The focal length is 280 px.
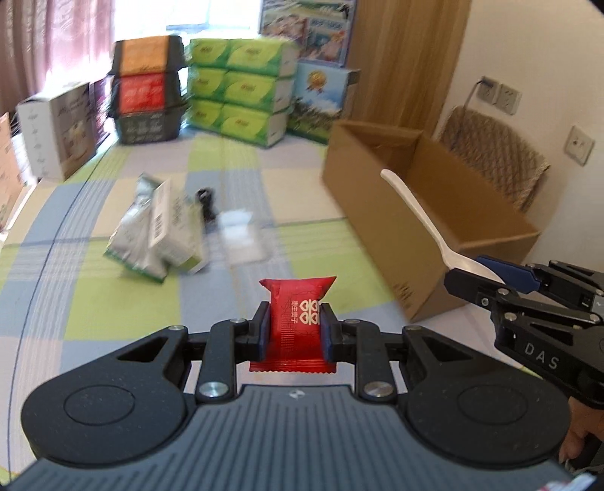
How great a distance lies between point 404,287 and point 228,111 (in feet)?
1.787

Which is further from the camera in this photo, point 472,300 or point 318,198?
point 318,198

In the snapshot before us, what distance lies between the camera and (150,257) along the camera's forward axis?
12.37 inches

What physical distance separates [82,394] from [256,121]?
62.8cm

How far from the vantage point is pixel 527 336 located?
92mm

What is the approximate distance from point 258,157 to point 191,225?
296mm

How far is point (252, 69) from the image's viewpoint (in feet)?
1.719

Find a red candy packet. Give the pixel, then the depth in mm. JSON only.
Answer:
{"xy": [295, 321], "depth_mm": 137}

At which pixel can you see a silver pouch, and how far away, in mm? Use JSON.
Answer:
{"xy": [132, 234], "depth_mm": 305}

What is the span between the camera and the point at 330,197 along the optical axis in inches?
20.21

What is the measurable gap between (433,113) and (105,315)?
1162 millimetres

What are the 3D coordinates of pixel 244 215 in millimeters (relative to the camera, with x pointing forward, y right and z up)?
(436, -82, 39)

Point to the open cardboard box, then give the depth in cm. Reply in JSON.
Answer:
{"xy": [391, 233], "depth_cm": 34.2}

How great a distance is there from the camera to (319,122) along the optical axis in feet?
2.179

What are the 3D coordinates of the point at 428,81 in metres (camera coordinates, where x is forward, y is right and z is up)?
(0.823, 0.479, 0.576)

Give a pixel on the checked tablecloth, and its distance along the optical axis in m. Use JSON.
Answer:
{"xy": [94, 302], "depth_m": 0.269}

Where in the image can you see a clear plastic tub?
(242, 242)

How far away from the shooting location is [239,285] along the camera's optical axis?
0.334 metres

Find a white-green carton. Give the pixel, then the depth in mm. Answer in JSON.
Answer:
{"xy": [170, 230], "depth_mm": 300}

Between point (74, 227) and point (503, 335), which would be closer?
point (503, 335)

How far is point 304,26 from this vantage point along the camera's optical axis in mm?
537

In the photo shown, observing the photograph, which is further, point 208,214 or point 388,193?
point 208,214

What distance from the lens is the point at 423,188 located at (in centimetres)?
55.0
